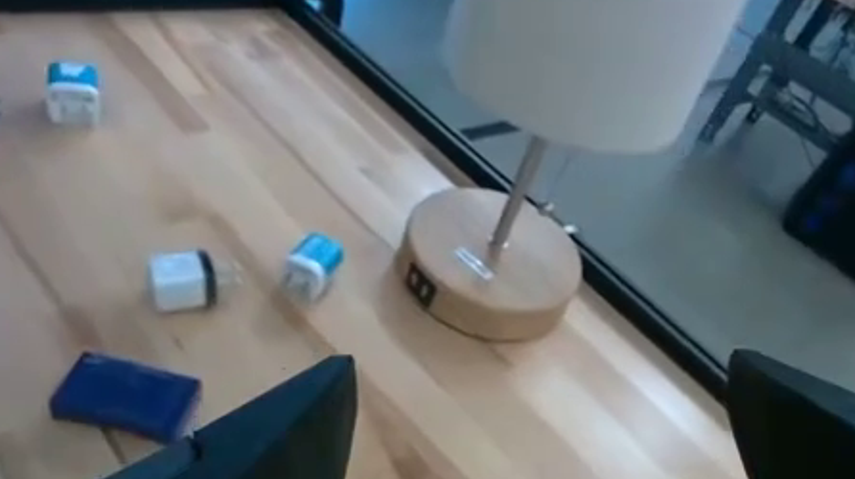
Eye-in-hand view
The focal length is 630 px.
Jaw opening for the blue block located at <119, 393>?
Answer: I'd say 35 mm.
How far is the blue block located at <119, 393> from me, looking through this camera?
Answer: That's 318 mm.
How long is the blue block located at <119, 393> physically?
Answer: I'd say 63 mm.
